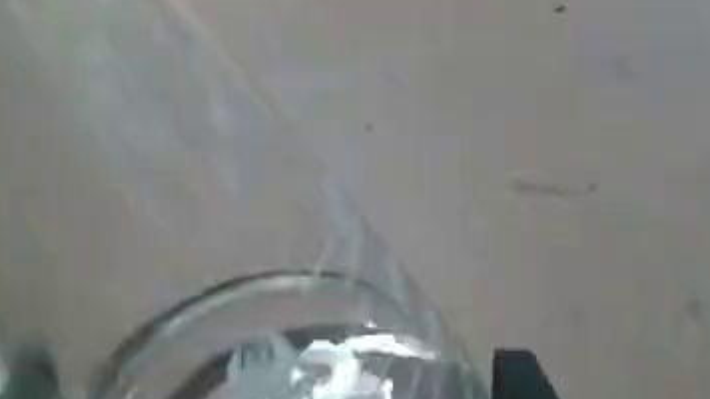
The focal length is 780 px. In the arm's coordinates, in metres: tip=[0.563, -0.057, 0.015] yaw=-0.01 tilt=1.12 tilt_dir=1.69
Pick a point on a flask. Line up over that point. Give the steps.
Flask: at (176, 210)
Where the gripper would land: (275, 365)
Offset right in the image ≈ -0.040 m
Offset up in the image ≈ 0.073 m
Image right, in the arm's axes = (cos(yaw), sin(yaw)) = (cos(-0.01), sin(-0.01)) = (1.000, -0.010)
Image up, in the arm's axes = (-sin(yaw), cos(yaw)) = (0.010, 1.000)
Move = offset right × image right + offset up × image up = -0.040 × (1.000, -0.010) + 0.073 × (0.010, 1.000) = (-0.039, 0.073) m
Target = tip + move = (0.563, -0.057) + (-0.039, 0.073) = (0.524, 0.016) m
Distance to move = √((-0.039)² + 0.073²) = 0.083 m
Lined up already (within 0.02 m)? 0.083 ≥ 0.02, so no
